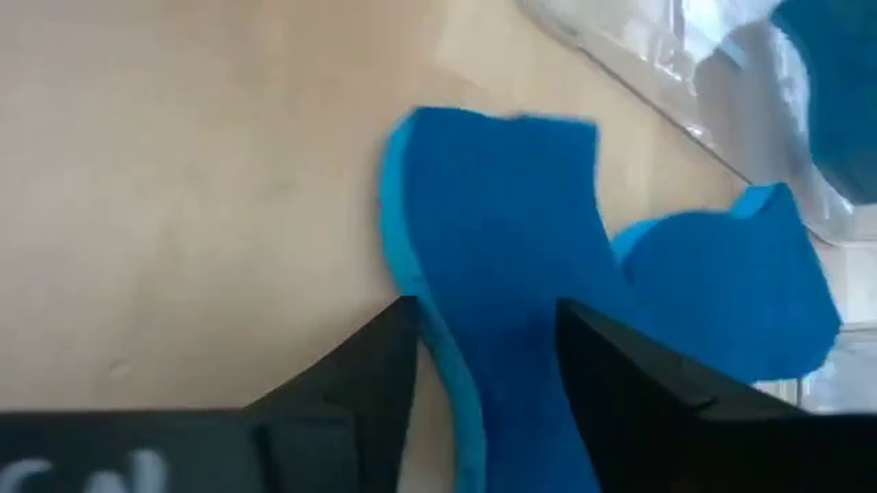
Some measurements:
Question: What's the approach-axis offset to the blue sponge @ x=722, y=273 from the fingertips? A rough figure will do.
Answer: 4 centimetres.

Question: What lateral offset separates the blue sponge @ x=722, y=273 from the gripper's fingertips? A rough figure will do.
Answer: Right 8 centimetres.

